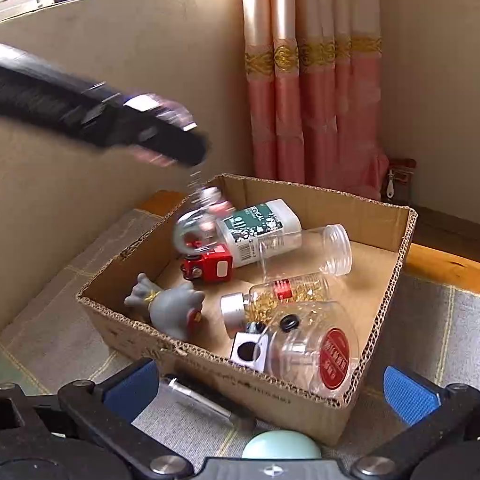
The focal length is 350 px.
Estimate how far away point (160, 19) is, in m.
0.44
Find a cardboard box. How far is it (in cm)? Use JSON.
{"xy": [379, 230], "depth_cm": 38.7}
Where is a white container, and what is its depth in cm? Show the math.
Position in the image: (243, 228)
Edge pixels: (226, 245), (295, 215)
Apparent span = √((295 - 226)² + (245 - 215)²) = 75 px
Physical span ≈ 8.3 cm
Distance = focal length × physical span / apparent span = 350 × 8.3 / 75 = 38.7 cm
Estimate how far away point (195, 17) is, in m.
0.49
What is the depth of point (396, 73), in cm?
102.8
